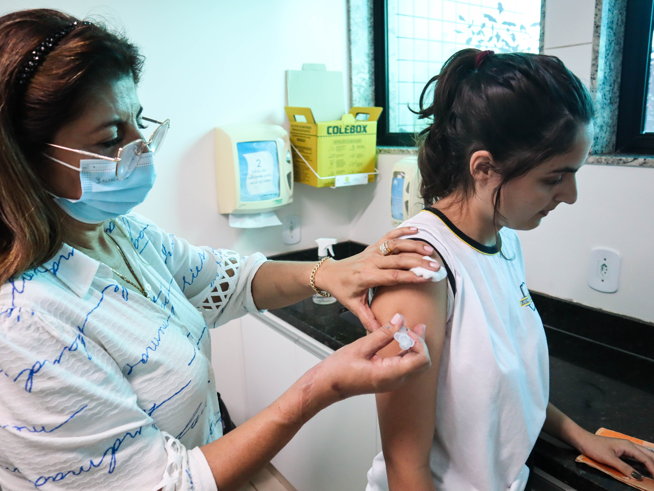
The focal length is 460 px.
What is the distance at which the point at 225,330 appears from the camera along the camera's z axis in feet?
6.70

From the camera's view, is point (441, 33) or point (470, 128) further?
point (441, 33)

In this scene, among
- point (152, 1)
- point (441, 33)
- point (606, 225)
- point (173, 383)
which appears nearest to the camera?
point (173, 383)

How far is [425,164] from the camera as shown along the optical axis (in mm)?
1063

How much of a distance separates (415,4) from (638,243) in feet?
4.71

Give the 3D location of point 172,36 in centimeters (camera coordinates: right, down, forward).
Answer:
(-57, -77, 169)

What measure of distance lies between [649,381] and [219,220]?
156 cm

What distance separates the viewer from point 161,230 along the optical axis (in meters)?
1.16

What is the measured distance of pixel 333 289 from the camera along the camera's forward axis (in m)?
1.00

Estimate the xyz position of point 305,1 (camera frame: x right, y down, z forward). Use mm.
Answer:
(-92, -1046, 1971)

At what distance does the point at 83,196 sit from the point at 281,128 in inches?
48.0

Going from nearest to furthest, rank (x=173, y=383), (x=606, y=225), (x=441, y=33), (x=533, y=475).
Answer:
(x=173, y=383) < (x=533, y=475) < (x=606, y=225) < (x=441, y=33)

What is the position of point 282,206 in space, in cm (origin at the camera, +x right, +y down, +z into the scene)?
(-20, -18, 209)

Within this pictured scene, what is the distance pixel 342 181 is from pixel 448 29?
0.81 m

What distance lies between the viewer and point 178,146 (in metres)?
1.77

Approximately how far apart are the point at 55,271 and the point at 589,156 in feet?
4.64

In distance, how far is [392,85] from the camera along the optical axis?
2269 millimetres

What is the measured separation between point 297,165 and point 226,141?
379 mm

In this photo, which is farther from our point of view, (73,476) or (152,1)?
(152,1)

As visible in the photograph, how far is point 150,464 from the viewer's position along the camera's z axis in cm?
74

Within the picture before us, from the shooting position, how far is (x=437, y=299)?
828mm

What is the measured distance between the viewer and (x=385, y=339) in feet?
2.40

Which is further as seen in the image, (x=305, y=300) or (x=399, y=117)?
(x=399, y=117)
